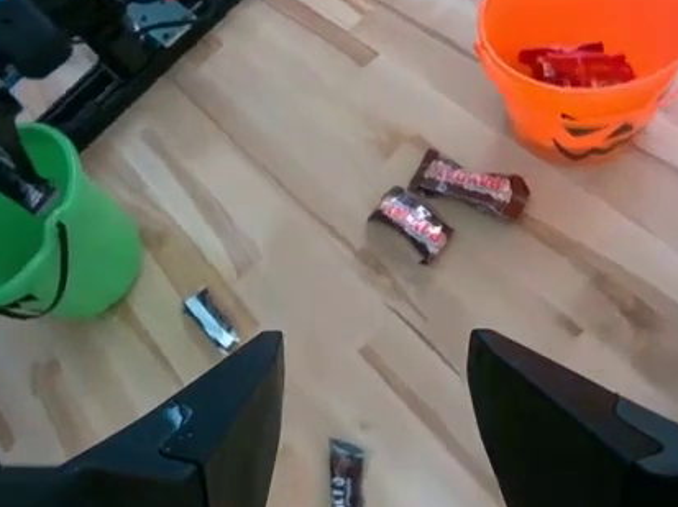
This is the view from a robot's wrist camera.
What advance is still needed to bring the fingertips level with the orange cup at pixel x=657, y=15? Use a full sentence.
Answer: The remaining forward travel before the fingers are even with the orange cup at pixel x=657, y=15 is 33.3 cm.
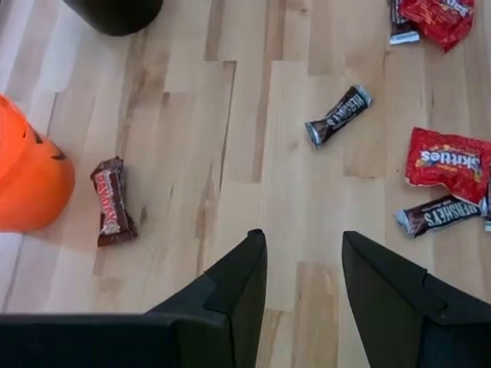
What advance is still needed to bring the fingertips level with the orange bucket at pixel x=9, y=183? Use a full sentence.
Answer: The remaining forward travel before the fingers are even with the orange bucket at pixel x=9, y=183 is 17.2 cm.
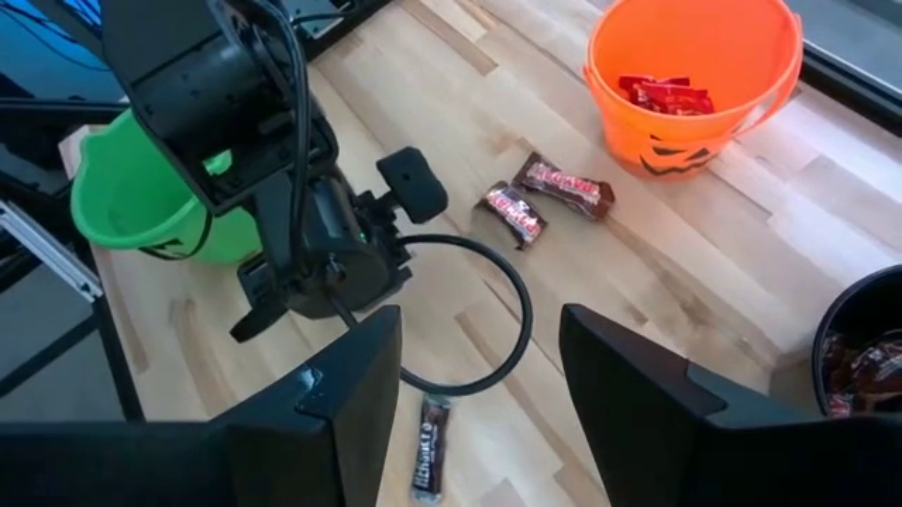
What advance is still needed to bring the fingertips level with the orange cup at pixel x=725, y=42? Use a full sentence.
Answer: The remaining forward travel before the fingers are even with the orange cup at pixel x=725, y=42 is 33.7 cm.
